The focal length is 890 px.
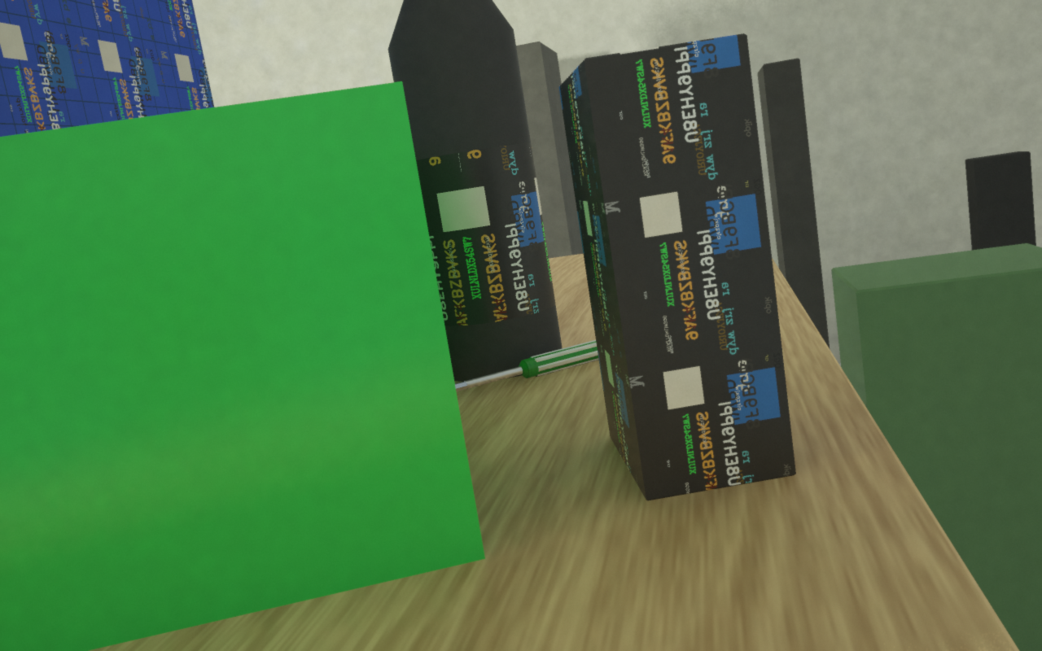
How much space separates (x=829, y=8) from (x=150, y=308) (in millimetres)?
3882

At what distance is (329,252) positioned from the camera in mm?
299

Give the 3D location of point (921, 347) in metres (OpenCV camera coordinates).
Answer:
(0.661, 0.037, 1.473)

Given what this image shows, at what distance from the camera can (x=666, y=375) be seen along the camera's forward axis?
346 millimetres

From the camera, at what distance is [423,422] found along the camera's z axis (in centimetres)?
31.3

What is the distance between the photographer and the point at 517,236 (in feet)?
1.98

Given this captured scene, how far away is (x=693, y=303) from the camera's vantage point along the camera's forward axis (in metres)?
0.34

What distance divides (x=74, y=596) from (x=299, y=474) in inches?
3.28

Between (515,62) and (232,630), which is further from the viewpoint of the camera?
(515,62)

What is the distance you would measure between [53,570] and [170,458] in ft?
0.17

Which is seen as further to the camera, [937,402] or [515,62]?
[937,402]

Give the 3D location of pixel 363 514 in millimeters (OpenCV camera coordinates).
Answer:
(-55, 66, 313)

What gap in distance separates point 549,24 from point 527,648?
3747 millimetres

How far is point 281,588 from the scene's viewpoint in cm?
31.1

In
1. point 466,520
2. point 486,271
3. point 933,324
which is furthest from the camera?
point 933,324

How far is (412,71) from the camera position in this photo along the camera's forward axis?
0.59 m

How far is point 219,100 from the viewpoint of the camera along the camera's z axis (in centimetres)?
388.2
